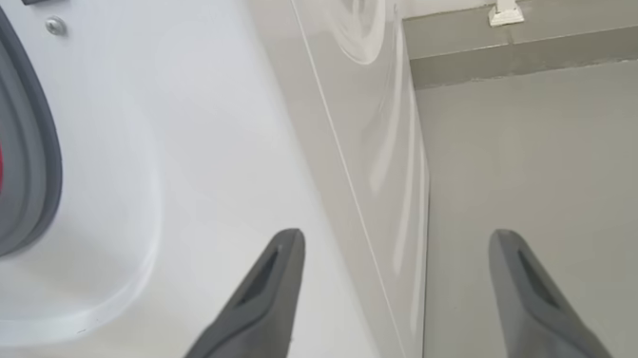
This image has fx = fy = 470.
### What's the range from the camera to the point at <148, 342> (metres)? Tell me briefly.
Looks like 0.358 m.

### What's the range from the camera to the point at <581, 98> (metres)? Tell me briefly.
Looks like 0.771 m.

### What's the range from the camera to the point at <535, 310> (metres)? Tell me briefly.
Looks like 0.072 m.

